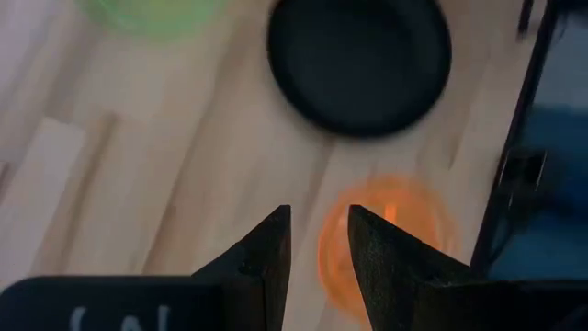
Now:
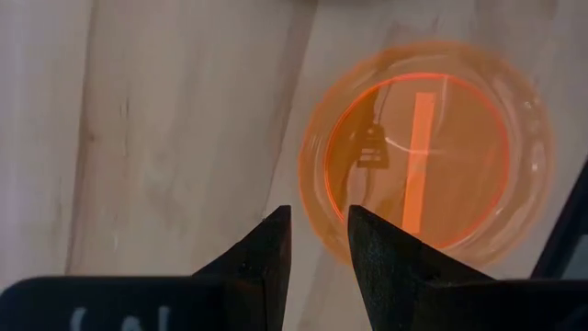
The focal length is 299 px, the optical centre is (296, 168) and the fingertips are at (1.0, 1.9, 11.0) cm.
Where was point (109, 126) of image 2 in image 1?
[191, 206]
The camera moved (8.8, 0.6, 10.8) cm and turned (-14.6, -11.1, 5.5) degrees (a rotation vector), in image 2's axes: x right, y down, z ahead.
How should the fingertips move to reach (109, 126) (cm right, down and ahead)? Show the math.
Same point in image 1: (191, 206)
Lens distortion: small
Without the rotation = (191, 206) rotated by (14.6, 11.1, -5.5) degrees = (253, 136)
Disparity in x = 253 - 109 = 144 px
Pixels from centre = 253 - 296 = -43 px
Depth = (focal length * move right - pixels from centre * move ahead) / disparity = (299 * 8.8 - (-43) * 10.8) / 144 = (2631.2 - (-464.4)) / 144 = 3095.6 / 144 = 21.5 cm
Right of the camera ≈ -13.6 cm
Down from the camera ≈ -3.1 cm
From the fingertips = (right, down, depth) - fingertips = (-13.6, -3.1, 21.5) - (1.0, 1.9, 11.0) = (-14.6, -5.0, 10.5) cm
Between the fingers? no
